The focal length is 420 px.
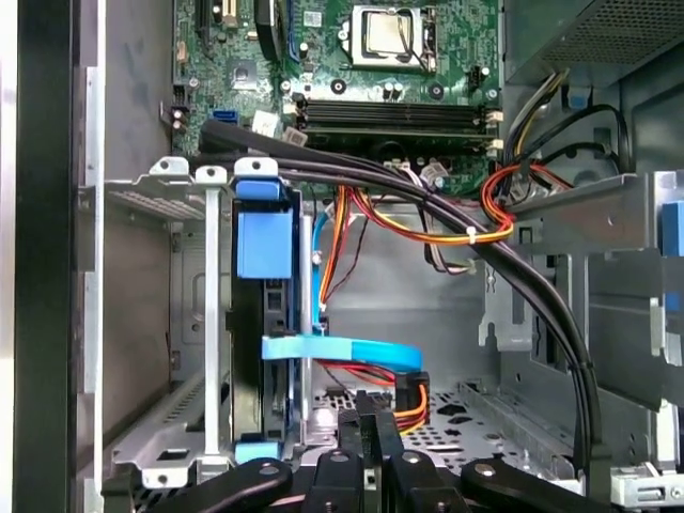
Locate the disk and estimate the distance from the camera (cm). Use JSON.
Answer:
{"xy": [264, 244], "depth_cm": 16.9}

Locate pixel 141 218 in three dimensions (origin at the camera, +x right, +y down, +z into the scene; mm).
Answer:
(-123, -27, 257)

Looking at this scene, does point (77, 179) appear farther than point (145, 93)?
No

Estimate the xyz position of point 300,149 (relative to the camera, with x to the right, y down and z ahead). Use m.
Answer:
(-0.024, -0.065, 0.242)

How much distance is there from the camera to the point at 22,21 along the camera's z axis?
0.484 feet

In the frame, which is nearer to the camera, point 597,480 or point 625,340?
point 597,480

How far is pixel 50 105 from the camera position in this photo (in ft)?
0.486

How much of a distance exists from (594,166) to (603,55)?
86mm

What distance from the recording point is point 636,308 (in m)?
0.190

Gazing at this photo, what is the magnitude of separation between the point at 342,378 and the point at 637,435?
0.190 meters

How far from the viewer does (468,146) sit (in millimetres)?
309

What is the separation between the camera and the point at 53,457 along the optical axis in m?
0.147

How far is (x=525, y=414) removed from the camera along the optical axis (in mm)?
278

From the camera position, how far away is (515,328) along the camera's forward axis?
0.920 feet

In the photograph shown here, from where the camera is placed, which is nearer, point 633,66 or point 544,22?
point 544,22

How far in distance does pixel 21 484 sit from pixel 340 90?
11.36 inches

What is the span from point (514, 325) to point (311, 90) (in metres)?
0.222

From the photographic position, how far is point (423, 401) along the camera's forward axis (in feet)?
0.584
